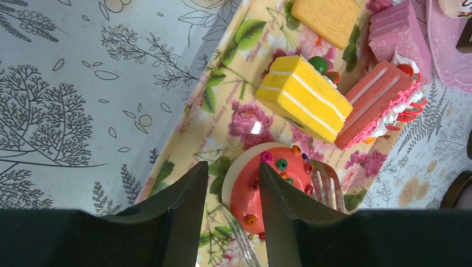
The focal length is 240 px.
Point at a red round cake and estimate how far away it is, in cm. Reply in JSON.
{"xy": [242, 201], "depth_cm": 15.3}
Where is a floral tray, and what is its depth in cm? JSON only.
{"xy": [222, 117], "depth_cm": 16.1}
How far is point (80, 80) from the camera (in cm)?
12.2
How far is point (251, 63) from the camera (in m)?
0.159
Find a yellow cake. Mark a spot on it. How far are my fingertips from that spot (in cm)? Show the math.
Where the fingertips would meet: pixel (233, 166), depth ≈ 14.9 cm
Yellow cake: pixel (303, 97), depth ≈ 15.1 cm
Forward = object depth - fingertip depth = 15.1 - 14.9 = 0.2 cm
Right of the fingertips ≈ 4.4 cm
Down from the fingertips ≈ -4.3 cm
Straight-line distance = sqrt(forward^2 + right^2 + down^2) = sqrt(0.2^2 + 4.4^2 + (-4.3)^2) = 6.2 cm
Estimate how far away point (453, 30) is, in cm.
26.1
